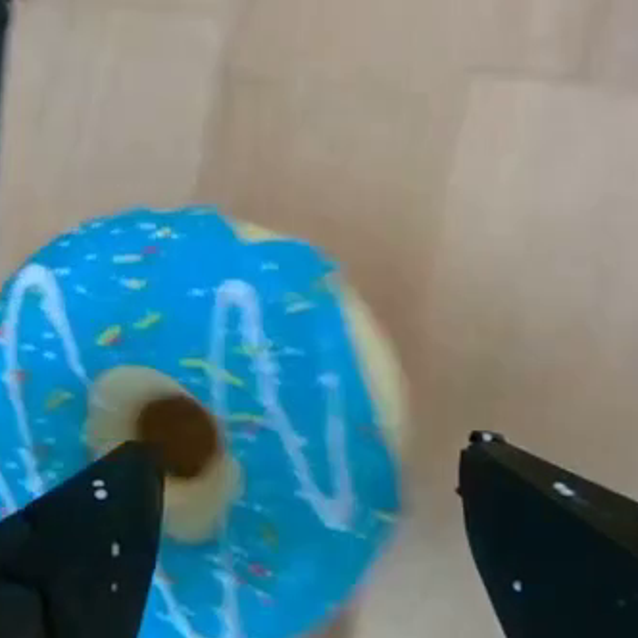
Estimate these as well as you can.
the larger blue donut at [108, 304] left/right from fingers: 0.033 meters left
